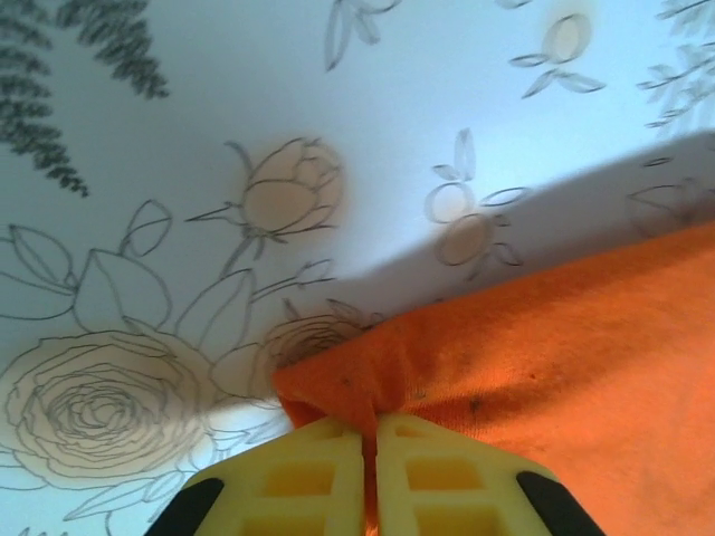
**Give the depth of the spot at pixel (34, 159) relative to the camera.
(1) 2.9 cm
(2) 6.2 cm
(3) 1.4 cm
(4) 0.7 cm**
2

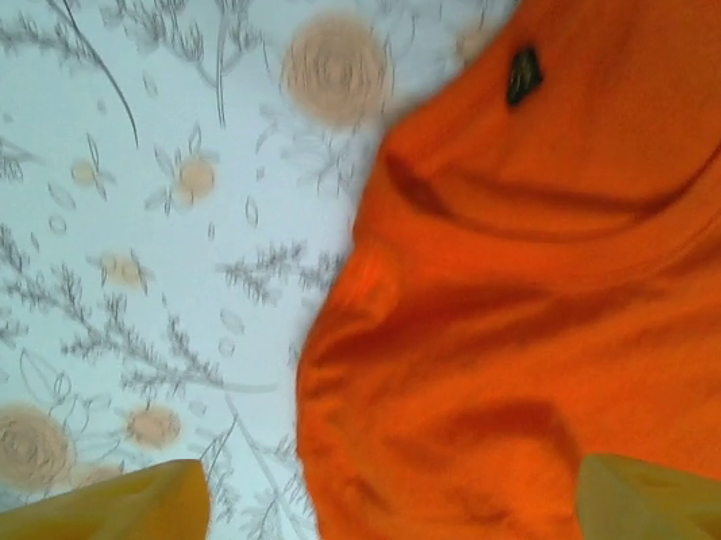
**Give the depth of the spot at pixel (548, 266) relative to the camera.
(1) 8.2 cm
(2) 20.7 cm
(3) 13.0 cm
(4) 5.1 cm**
2

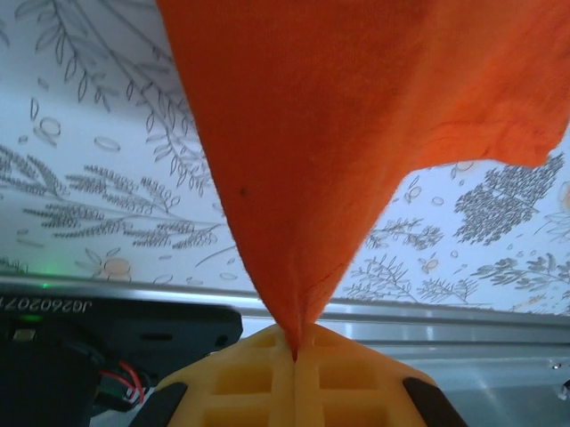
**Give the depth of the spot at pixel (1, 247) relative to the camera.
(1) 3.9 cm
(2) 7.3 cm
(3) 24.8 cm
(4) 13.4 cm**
4

